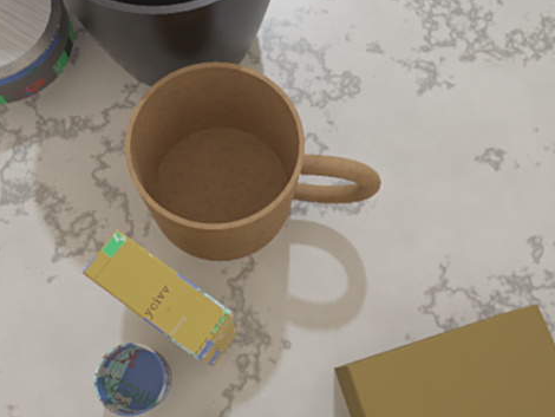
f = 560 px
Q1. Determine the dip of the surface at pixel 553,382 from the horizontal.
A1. about 0 deg

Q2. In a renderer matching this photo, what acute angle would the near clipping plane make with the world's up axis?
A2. about 73 deg

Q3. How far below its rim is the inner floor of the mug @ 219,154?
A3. about 6.6 cm

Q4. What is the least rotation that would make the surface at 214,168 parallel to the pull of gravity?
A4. about 90 deg

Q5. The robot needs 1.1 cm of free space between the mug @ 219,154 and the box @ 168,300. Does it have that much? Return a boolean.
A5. true

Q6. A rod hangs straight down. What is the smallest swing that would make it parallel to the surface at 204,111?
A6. about 0 deg

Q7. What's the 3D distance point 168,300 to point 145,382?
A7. about 10.4 cm

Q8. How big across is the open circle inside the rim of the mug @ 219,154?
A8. about 7.7 cm

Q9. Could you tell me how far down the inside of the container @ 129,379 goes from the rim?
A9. about 2.5 cm

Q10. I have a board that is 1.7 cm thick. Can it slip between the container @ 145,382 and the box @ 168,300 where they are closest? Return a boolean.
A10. false

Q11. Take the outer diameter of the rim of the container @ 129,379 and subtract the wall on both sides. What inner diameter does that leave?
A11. about 3.2 cm

